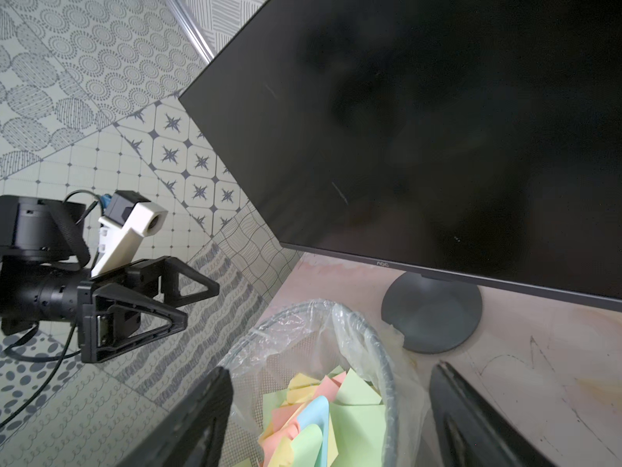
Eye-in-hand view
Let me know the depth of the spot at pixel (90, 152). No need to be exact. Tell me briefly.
The range from the camera to the spot at pixel (90, 152) is 59 cm.
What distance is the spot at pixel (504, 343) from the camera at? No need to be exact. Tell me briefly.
Relative to the camera, the spot at pixel (504, 343) sits at a depth of 41 cm.
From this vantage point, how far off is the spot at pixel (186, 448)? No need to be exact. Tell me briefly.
The depth of the spot at pixel (186, 448) is 7 cm.
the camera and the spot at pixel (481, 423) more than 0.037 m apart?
Yes
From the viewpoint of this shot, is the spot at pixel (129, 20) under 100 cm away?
Yes
